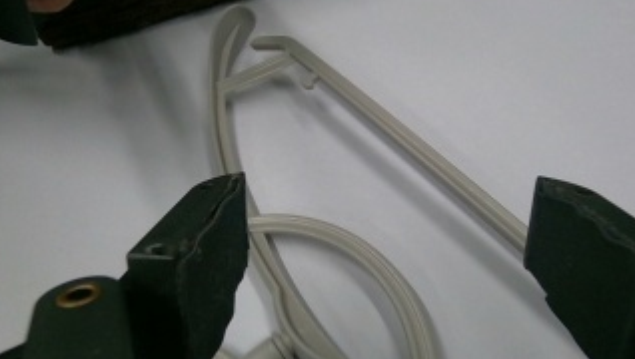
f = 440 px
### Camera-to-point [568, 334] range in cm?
about 17.0 cm

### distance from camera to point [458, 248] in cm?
about 19.9 cm

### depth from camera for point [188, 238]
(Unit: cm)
about 7.2 cm

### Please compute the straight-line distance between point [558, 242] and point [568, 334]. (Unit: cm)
about 10.9 cm

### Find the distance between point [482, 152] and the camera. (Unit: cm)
about 23.5 cm

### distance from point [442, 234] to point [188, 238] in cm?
about 15.7 cm

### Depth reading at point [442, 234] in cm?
about 20.5 cm

